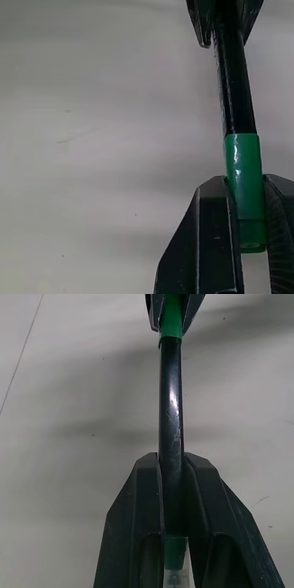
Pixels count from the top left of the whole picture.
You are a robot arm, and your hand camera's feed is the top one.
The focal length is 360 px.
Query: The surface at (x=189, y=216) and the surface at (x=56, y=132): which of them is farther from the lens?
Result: surface at (x=56, y=132)
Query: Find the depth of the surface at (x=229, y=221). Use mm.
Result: 69
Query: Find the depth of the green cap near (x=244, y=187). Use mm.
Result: 92
